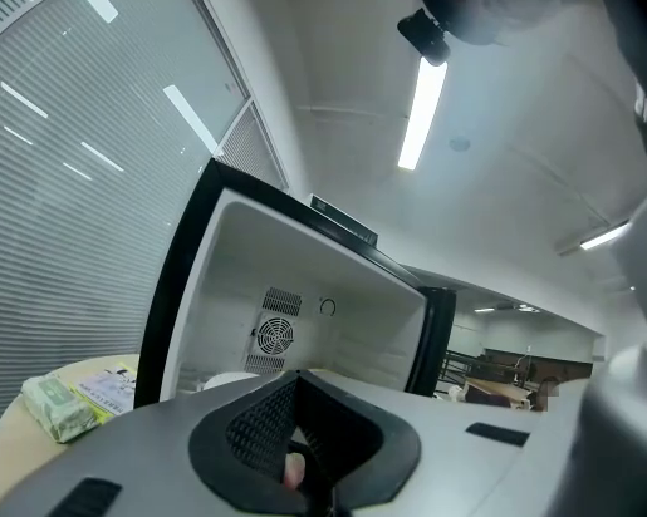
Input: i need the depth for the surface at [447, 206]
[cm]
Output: I'd estimate 267.0 cm.
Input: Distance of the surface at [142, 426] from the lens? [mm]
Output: About 32 mm.
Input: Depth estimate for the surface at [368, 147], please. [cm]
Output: Somewhere near 235.9 cm.
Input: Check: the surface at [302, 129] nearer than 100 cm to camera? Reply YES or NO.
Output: NO
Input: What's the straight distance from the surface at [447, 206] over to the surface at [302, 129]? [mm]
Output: I get 2306 mm.
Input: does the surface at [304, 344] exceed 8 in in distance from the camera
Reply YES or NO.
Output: YES
